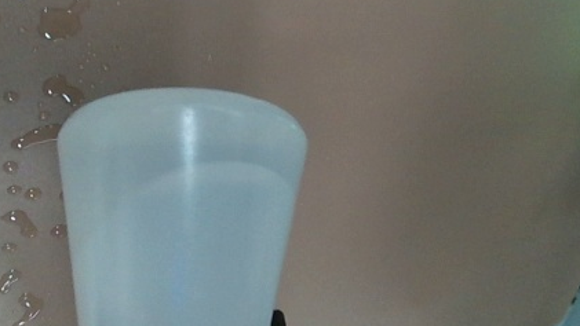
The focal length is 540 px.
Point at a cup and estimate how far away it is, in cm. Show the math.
Position in the image: (181, 176)
Endpoints: (73, 278), (278, 278)
Size in pixels = 278 - 73 = 205 px
Physical size ~ 5.0 cm
Depth = focal length * physical size / size in pixels = 540 * 5.0 / 205 = 13.2 cm
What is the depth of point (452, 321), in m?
0.684
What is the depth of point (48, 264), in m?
0.390
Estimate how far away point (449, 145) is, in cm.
50.5
